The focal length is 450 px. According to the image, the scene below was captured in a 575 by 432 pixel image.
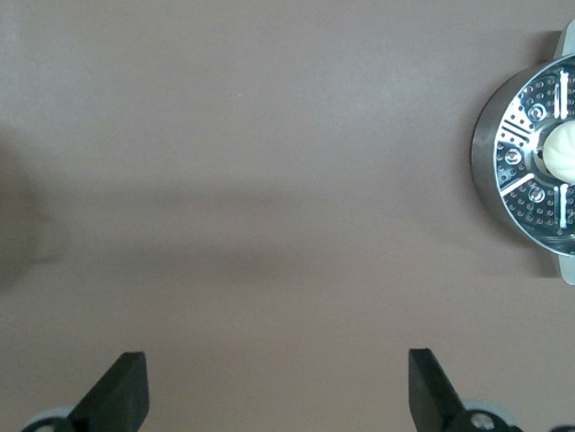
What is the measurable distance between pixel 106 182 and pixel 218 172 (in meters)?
0.15

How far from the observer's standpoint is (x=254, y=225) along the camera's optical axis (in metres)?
0.59

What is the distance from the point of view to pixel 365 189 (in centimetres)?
57.5

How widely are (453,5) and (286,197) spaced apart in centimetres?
31.9

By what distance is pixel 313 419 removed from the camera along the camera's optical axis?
0.64 meters

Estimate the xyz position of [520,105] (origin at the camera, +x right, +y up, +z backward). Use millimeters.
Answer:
(297, 141, -543)

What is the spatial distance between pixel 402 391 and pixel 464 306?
0.486 ft

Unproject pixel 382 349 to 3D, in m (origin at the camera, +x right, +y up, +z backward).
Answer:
(0.131, -0.183, -0.613)

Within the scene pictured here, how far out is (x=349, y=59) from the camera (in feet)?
1.79

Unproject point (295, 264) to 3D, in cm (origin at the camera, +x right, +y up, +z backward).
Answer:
(1.1, -6.5, -60.0)

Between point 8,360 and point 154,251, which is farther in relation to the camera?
point 8,360

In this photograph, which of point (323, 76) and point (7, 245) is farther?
point (7, 245)

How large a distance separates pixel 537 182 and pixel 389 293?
242 mm

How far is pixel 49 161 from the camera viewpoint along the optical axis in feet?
1.97

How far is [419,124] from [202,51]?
0.29m

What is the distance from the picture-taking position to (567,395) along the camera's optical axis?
1.989 ft

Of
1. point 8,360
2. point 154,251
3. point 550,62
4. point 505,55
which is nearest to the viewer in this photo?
point 550,62

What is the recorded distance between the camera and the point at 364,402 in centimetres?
62.9

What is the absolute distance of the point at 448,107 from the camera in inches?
21.59

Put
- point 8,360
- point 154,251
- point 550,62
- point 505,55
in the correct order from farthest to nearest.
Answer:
1. point 8,360
2. point 154,251
3. point 505,55
4. point 550,62

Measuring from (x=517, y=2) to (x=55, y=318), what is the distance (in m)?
0.74

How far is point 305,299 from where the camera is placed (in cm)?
60.8

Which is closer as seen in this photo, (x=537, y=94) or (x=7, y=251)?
(x=537, y=94)
